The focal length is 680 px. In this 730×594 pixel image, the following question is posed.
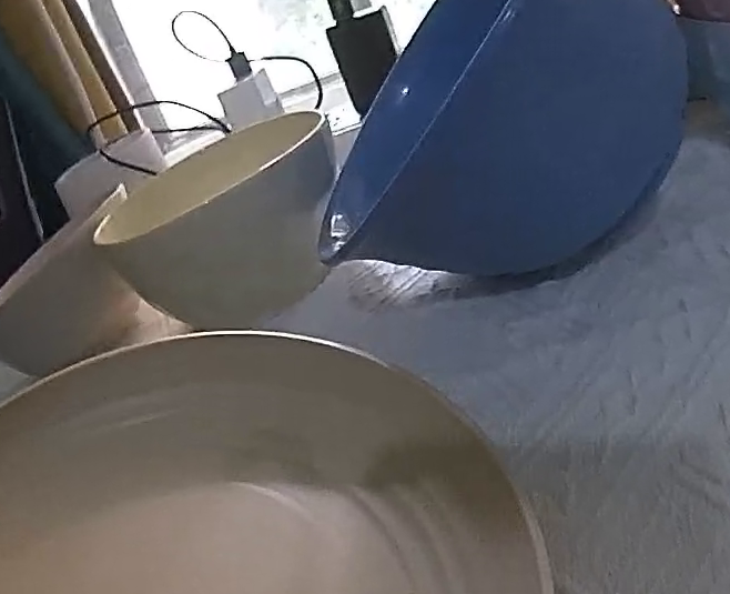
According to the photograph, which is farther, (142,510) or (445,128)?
(142,510)

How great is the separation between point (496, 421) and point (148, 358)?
0.365 ft

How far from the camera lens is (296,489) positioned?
0.185 meters

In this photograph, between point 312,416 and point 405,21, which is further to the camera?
point 405,21

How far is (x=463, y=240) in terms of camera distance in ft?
0.659

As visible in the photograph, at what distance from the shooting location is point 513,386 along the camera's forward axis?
20.0 centimetres

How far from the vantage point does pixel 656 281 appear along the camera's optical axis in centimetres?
21.5

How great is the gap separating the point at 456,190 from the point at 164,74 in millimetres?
2179

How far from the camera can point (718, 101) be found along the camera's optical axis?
272 mm

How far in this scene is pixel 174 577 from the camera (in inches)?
6.78

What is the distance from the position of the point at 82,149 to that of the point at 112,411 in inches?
16.90

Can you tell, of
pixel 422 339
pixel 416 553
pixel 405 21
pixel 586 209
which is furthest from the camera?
pixel 405 21

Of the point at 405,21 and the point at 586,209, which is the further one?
the point at 405,21

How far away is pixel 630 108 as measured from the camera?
0.589 ft

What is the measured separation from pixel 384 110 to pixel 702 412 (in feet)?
0.669

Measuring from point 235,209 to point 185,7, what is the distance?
2.016 m

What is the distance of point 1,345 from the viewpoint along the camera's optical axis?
319 mm

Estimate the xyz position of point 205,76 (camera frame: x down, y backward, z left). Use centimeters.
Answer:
(-73.4, -212.8, 53.9)

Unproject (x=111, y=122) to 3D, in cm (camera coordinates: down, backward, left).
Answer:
(-16.0, -56.2, 22.5)

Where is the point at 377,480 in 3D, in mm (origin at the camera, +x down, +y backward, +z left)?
(47, -172, -3)

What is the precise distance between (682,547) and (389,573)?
6.9 centimetres

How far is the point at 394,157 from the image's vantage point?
0.299 meters

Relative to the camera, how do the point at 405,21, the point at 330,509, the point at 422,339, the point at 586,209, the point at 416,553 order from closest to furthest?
the point at 416,553 → the point at 330,509 → the point at 586,209 → the point at 422,339 → the point at 405,21
